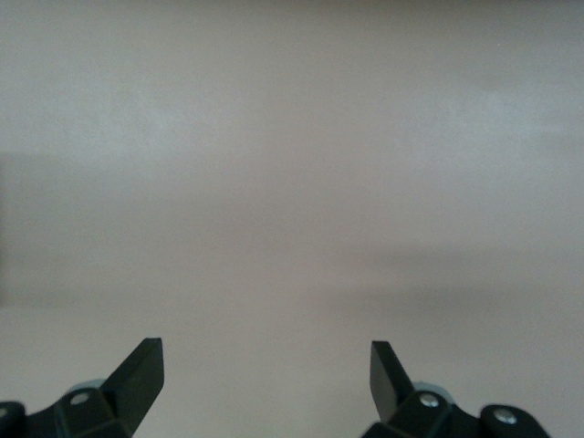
What's the distance to the surface at 336,344 from the camera position? [meters] Digits only. 0.616
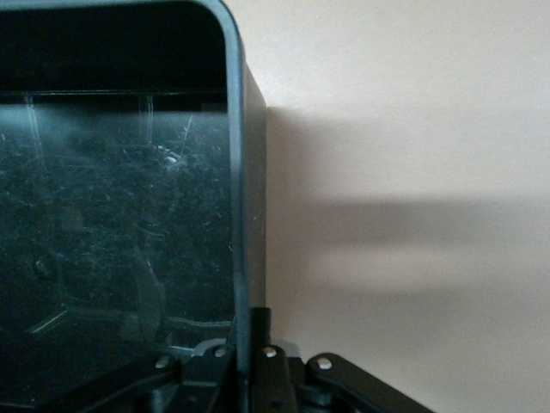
What's the distance to the surface at 319,261 from the camera position? [meters] Digits only. 0.237
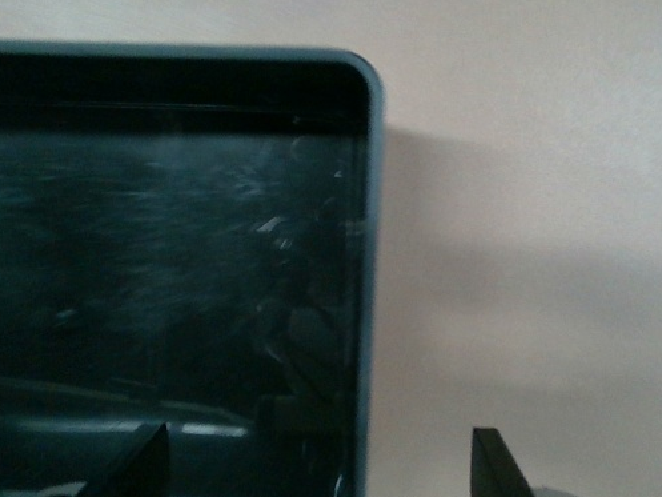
What's the distance to the surface at 141,109 from the camera position? [meters] Digits only. 0.261
